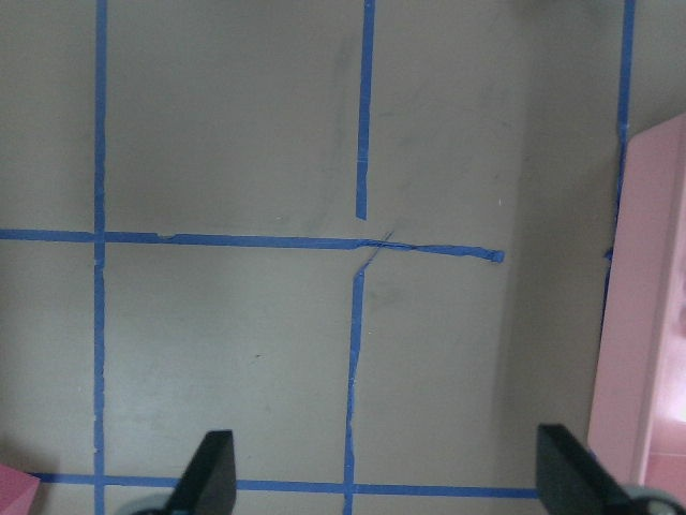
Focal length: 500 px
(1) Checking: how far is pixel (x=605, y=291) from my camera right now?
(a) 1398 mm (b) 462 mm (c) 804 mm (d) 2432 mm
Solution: b
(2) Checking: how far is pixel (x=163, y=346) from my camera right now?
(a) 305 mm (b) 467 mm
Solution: b
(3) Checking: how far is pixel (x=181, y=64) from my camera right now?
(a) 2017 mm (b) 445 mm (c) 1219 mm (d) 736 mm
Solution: b
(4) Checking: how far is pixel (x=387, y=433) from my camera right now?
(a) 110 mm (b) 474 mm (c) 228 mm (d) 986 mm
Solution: b
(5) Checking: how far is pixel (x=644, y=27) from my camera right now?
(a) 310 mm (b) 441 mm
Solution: b
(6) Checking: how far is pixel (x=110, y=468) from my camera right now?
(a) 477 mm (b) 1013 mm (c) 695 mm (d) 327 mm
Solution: a
